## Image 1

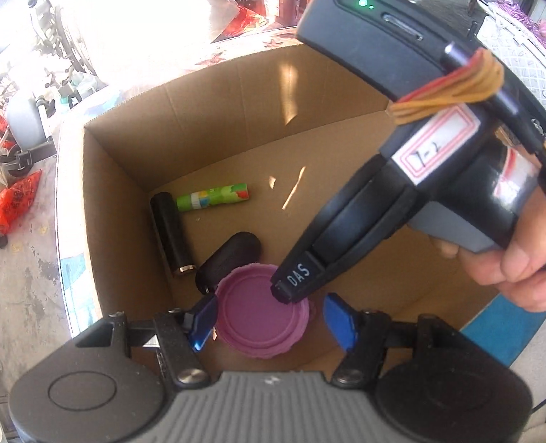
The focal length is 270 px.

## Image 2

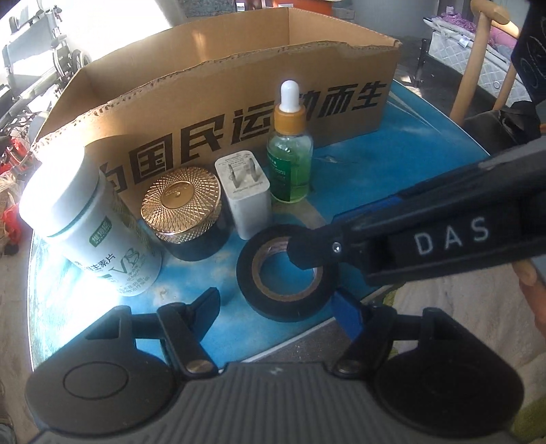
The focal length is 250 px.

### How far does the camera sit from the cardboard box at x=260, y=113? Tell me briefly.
Somewhere near 7.1in.

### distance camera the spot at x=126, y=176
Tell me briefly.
Roughly 6.5in from the viewpoint.

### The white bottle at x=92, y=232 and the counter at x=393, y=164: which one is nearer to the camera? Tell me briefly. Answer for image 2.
The nearer one is the white bottle.

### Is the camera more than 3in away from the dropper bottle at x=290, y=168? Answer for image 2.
Yes

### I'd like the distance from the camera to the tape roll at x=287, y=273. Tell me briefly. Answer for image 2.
It's about 7.1in away.

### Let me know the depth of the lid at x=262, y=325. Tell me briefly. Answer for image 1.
5.7in.

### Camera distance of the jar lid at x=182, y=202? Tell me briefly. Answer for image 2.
It's roughly 6.3in from the lens.

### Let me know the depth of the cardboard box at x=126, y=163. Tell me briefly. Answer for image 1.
I'd say 8.2in.

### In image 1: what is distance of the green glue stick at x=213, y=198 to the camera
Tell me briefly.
I'd estimate 9.3in.

